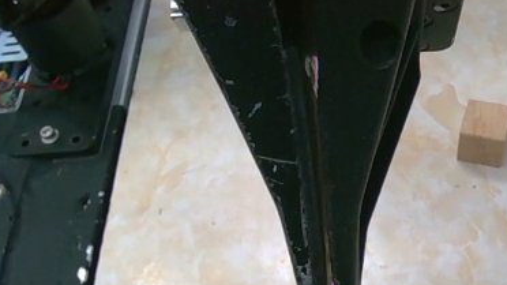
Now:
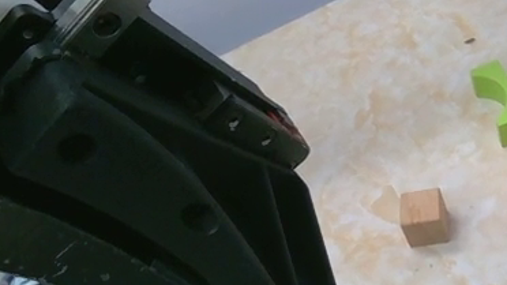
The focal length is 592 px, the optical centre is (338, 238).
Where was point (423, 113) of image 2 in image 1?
out of view
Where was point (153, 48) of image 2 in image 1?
moved
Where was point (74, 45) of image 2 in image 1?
moved
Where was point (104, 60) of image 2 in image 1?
out of view
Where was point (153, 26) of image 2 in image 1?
moved
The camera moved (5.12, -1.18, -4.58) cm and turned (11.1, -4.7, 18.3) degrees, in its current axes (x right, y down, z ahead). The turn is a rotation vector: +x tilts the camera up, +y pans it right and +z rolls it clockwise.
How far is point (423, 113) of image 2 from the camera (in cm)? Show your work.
Match in image 1: out of view, so can't triangulate
Depth by eye ≈ 52.8 cm
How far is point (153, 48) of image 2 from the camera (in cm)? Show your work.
Match in image 1: it moved, so can't triangulate
Depth by eye ≈ 14.3 cm
